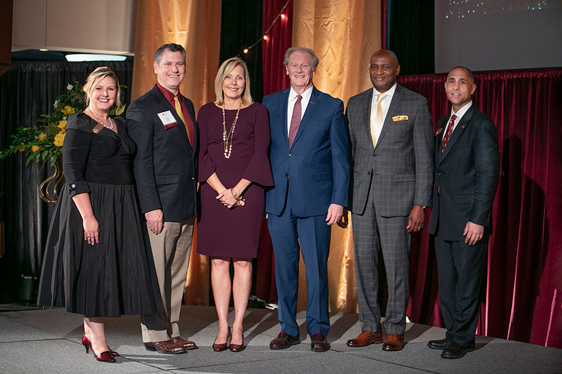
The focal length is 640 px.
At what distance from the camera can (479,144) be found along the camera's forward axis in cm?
351

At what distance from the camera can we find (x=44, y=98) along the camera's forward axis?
5.98m

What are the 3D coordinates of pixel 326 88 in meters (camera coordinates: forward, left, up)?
(4.99, -0.36, 0.77)

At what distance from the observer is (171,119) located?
11.2 ft

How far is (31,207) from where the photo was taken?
19.5 feet

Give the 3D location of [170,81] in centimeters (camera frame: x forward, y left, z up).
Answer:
(347, 59, 57)

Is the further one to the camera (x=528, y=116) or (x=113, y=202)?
(x=528, y=116)

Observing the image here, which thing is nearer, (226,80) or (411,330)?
(226,80)

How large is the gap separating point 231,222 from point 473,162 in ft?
4.51

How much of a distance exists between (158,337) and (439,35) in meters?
2.87

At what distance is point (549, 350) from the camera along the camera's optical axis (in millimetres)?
3693

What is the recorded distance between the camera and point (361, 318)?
375 centimetres

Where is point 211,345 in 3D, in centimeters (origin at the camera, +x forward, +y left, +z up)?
(368, 40, -91)

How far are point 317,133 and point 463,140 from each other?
0.81 metres

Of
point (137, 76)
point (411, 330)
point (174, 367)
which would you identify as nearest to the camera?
point (174, 367)

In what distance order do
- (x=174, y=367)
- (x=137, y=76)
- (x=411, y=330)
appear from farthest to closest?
1. (x=137, y=76)
2. (x=411, y=330)
3. (x=174, y=367)

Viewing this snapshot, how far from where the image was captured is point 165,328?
3.49 metres

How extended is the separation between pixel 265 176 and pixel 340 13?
2.04 meters

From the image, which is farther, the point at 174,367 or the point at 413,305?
the point at 413,305

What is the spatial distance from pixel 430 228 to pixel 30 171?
392cm

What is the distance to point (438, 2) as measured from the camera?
4.64m

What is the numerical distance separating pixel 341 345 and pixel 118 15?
138 inches

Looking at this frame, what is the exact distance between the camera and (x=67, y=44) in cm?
548
